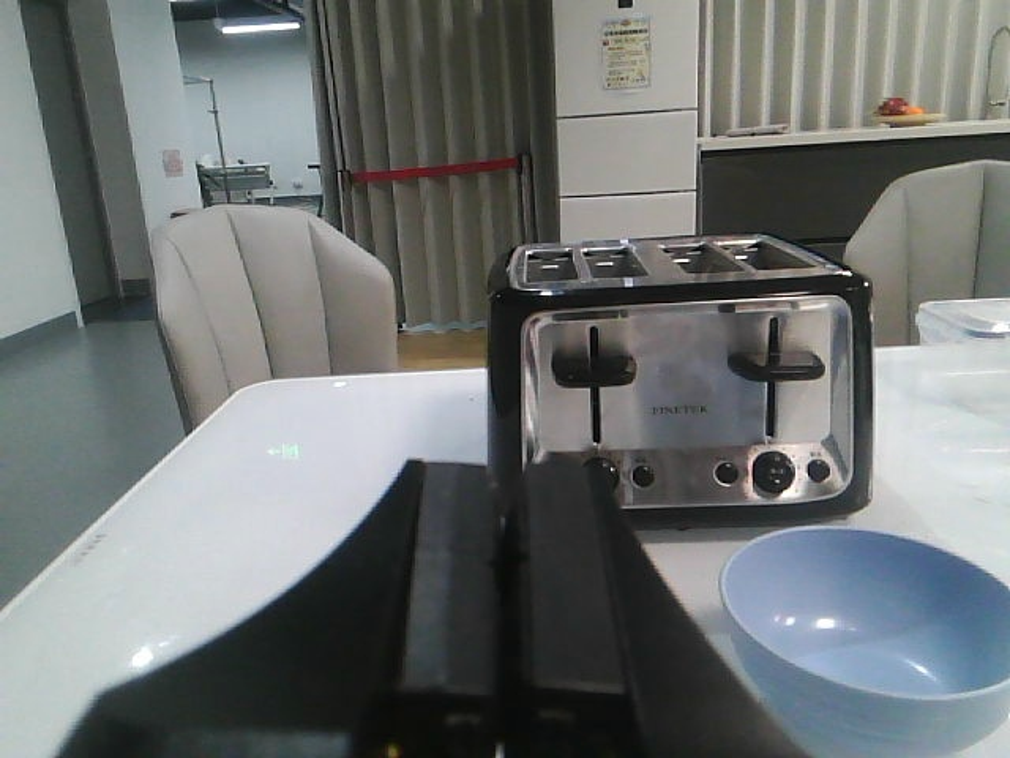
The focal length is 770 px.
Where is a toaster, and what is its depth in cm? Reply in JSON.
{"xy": [696, 367], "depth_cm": 50.8}
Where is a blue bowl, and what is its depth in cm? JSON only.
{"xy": [871, 635], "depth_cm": 40.8}
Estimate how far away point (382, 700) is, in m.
0.068
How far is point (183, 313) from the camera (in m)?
1.434
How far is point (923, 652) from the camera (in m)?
0.391
